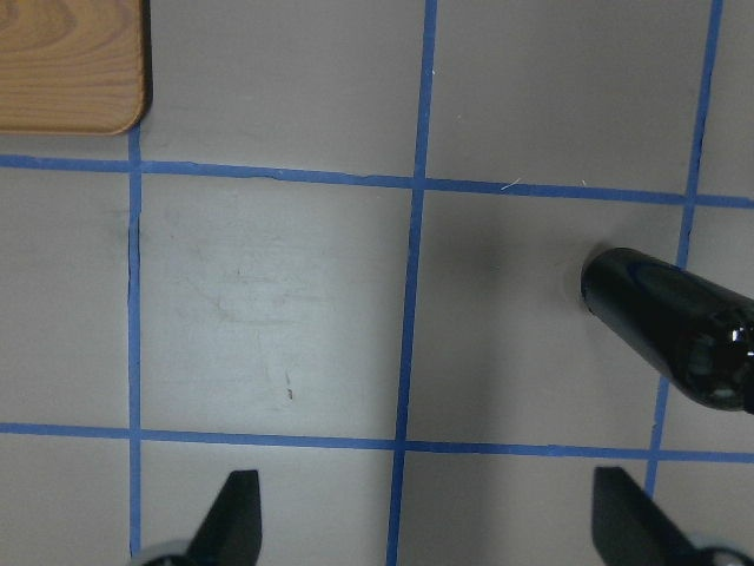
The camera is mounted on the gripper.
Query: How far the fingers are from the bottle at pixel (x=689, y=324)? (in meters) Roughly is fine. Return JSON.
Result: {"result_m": 0.24}
